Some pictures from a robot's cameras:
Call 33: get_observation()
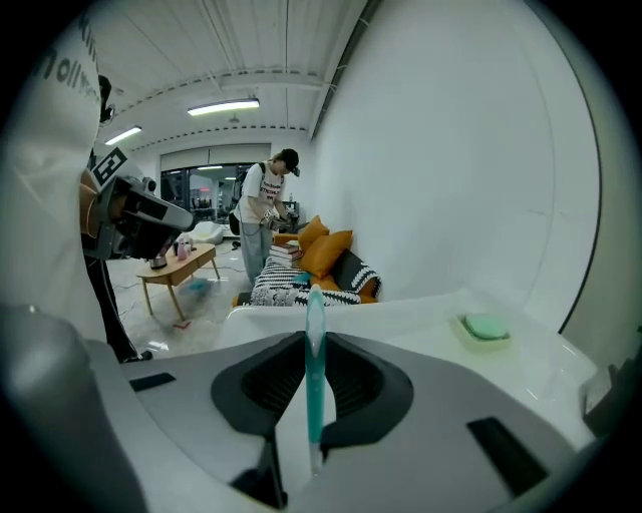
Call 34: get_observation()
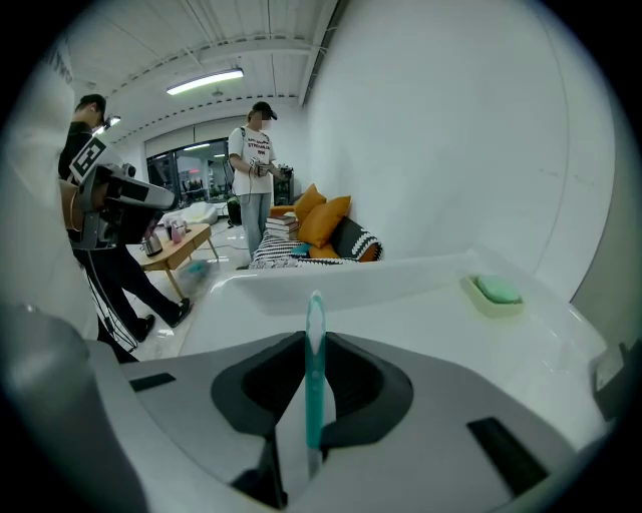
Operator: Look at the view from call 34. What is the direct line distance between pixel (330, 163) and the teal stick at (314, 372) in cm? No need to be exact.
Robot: Measured in 3D, the distance from pixel (330, 163) to the teal stick at (314, 372) is 152cm.
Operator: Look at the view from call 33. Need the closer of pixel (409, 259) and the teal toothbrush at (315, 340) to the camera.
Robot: Between pixel (409, 259) and the teal toothbrush at (315, 340), the one more in the foreground is the teal toothbrush at (315, 340).
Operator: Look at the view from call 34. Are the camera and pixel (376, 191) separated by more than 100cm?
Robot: no
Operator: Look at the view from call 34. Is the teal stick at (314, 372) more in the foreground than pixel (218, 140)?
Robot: yes
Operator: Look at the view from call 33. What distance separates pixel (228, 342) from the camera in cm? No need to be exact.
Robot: The camera depth at pixel (228, 342) is 15cm.
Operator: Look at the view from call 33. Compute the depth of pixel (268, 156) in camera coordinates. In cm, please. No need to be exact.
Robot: The camera sees pixel (268, 156) at a depth of 330cm.
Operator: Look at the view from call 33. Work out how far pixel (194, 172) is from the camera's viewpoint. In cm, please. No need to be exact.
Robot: Seen from the camera, pixel (194, 172) lies at a depth of 319cm.
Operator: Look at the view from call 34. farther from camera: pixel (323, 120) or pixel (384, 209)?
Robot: Of pixel (323, 120) and pixel (384, 209), the one farther from the camera is pixel (323, 120).
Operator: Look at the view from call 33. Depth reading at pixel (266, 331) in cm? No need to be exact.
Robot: Along the camera's viewing axis, pixel (266, 331) is 17cm out.
